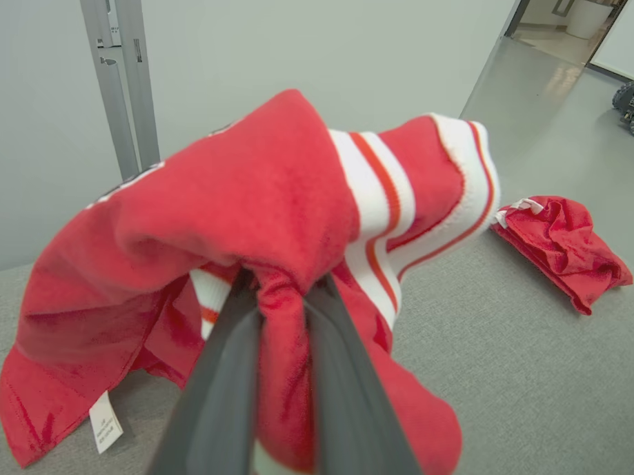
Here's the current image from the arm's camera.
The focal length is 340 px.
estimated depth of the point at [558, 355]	15in.
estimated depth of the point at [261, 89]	26in.
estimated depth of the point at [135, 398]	10in.
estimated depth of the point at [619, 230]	59in.
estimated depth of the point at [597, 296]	17in.
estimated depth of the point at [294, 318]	3in.
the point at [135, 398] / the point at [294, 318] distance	10in.
